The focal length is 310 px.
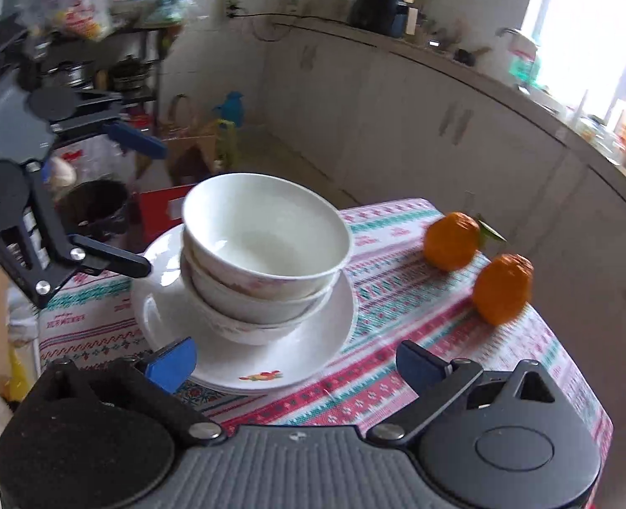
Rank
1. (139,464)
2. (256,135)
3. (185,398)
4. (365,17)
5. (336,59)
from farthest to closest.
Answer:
(256,135) > (336,59) > (365,17) > (185,398) > (139,464)

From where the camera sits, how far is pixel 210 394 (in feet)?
0.690

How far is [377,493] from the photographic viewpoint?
0.037m

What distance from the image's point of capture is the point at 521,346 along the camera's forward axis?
334mm

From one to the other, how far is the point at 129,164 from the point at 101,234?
0.362 meters

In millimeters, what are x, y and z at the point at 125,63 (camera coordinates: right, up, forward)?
(-819, 875, 1010)

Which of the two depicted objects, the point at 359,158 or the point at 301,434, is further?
the point at 359,158

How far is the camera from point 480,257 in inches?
18.01

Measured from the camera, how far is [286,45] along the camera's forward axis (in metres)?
1.411

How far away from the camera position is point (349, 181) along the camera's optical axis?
4.572ft

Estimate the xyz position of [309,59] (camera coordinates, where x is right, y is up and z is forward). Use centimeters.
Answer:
(-0.6, 96.8, 132.6)

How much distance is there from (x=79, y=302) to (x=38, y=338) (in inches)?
2.16

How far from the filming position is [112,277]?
256mm

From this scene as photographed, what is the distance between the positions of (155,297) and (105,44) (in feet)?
5.043

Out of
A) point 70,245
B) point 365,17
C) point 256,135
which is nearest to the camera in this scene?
point 70,245

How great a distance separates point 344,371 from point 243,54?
1.764 metres

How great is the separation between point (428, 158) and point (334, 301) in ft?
3.160

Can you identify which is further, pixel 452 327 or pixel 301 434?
pixel 452 327

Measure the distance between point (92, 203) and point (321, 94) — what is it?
1.101 m

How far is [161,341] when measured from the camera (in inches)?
7.79

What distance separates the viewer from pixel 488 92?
76.6 centimetres

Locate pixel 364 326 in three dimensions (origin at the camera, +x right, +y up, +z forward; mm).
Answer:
(51, -70, 297)

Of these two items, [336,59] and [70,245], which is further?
[336,59]
